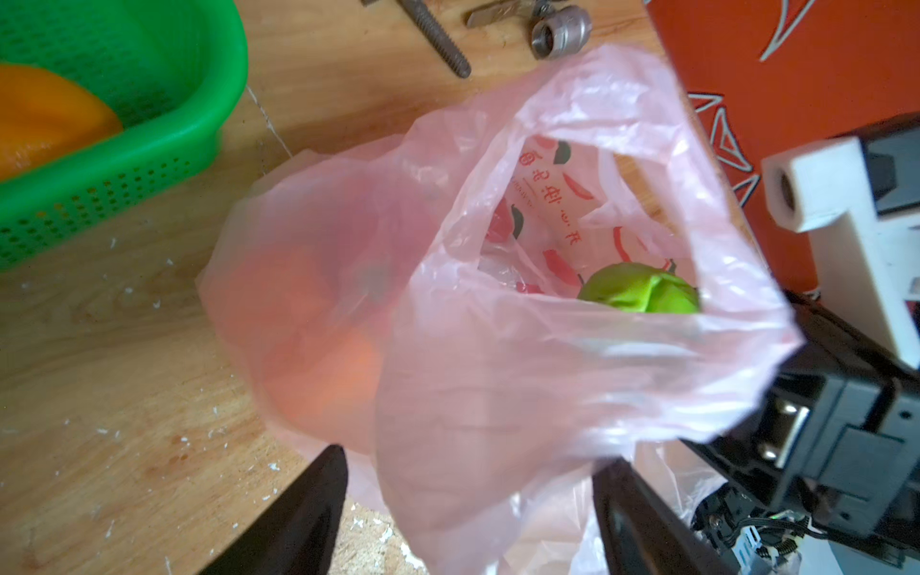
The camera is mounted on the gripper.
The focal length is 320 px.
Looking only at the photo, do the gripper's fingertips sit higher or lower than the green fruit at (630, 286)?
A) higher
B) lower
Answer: B
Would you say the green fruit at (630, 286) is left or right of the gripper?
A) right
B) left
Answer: A
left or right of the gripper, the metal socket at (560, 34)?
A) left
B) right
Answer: B
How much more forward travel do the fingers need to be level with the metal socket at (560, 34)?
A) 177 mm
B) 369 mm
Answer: B
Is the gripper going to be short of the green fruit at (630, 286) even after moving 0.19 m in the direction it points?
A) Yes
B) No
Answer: B
